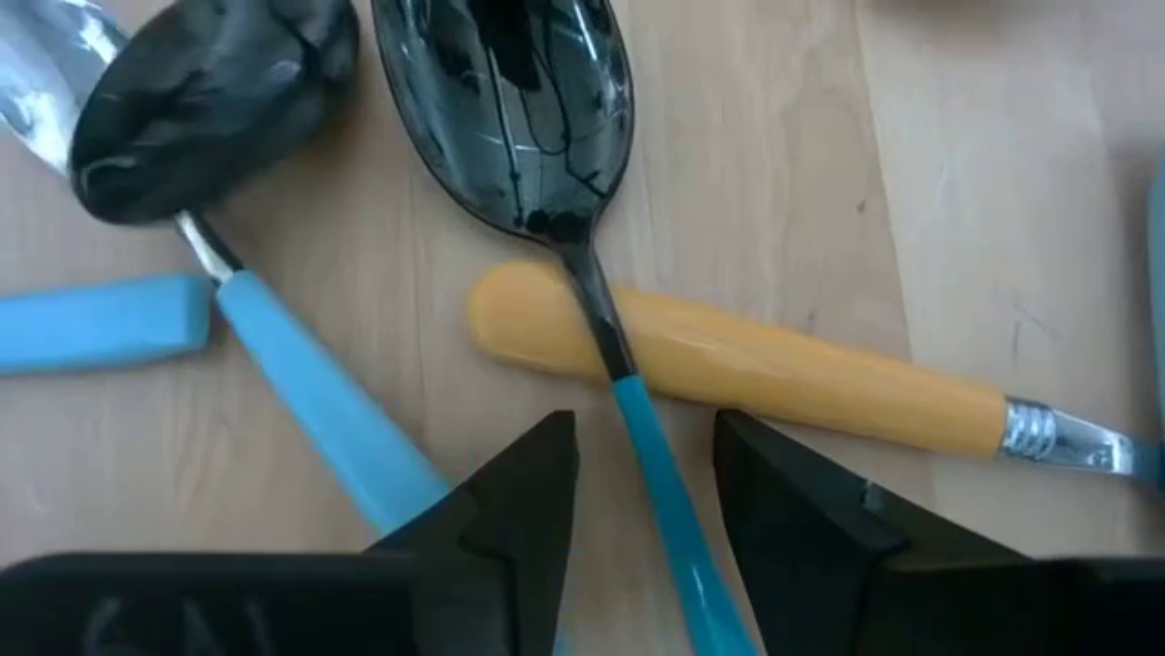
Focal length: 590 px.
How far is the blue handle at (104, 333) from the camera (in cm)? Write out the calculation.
Physical span: about 1.3 cm
Opposite edges: (98, 286), (109, 365)
Apparent span = sqrt((109 - 98)^2 + (365 - 286)^2) = 80 px
Depth = focal length * physical span / apparent span = 590 * 1.3 / 80 = 9.6 cm
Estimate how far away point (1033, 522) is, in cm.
9.9
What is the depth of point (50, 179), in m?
0.10
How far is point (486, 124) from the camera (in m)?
0.10
